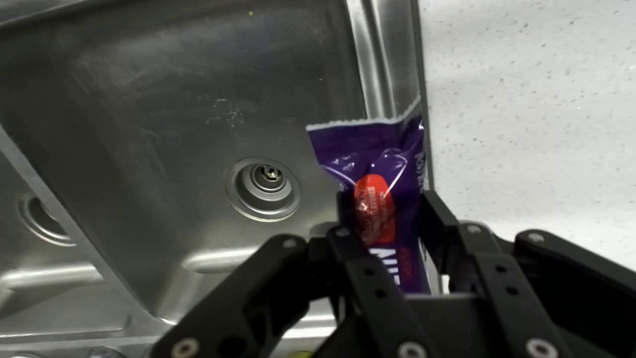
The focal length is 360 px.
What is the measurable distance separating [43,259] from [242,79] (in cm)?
53.9

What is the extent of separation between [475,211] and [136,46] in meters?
0.422

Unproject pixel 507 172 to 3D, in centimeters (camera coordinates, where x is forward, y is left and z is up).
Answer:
(33.3, -17.1, 0.2)

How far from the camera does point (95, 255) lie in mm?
460

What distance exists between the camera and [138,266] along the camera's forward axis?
1.689 feet

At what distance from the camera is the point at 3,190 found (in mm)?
575

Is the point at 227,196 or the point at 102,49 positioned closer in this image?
the point at 102,49

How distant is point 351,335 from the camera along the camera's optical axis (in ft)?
0.270

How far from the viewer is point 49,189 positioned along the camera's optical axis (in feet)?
1.318

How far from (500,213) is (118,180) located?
0.476 meters

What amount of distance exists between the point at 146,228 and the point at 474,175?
456 millimetres

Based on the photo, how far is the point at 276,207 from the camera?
57.3cm

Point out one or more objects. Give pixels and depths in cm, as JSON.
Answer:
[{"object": "sink", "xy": [402, 54], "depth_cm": 28.1}]

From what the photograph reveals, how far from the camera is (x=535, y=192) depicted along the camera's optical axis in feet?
1.123

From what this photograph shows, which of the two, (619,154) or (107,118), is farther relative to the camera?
(107,118)

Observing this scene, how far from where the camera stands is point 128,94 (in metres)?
0.463

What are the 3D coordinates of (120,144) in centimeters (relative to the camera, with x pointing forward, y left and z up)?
(49.4, 27.3, 4.1)

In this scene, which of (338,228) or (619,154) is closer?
(338,228)
